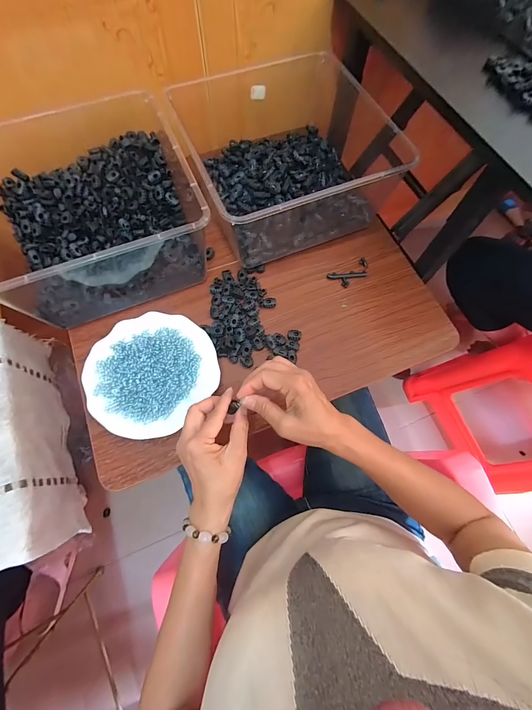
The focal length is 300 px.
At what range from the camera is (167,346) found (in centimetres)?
43.9

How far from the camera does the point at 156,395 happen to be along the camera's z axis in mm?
415

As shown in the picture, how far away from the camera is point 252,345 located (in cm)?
45.7

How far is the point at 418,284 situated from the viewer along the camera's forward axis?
51.4cm

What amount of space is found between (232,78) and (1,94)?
0.35m

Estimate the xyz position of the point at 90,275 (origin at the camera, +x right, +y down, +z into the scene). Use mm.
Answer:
(-275, -124, 464)

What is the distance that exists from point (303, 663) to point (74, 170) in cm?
67.6

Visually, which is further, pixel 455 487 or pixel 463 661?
pixel 455 487

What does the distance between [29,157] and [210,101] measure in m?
0.32

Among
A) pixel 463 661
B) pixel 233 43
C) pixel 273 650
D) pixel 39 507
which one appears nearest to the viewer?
pixel 463 661

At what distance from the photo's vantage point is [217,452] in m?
0.33

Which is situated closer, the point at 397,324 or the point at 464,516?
the point at 464,516

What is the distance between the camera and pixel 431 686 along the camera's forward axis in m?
0.18

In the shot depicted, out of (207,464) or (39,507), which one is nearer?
(207,464)

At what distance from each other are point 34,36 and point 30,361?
478mm

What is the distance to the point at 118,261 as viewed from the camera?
0.49 meters

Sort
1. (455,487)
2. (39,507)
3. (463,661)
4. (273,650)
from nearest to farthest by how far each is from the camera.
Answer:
(463,661)
(273,650)
(455,487)
(39,507)

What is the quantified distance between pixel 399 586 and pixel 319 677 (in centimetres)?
8.4

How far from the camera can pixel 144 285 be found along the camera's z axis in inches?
17.62

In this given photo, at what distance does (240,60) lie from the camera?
0.49 metres

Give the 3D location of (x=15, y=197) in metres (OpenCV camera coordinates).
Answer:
(-0.389, -0.245, 0.460)

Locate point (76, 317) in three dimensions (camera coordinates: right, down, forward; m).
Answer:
(-0.283, -0.057, 0.443)

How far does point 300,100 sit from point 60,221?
1.548 ft
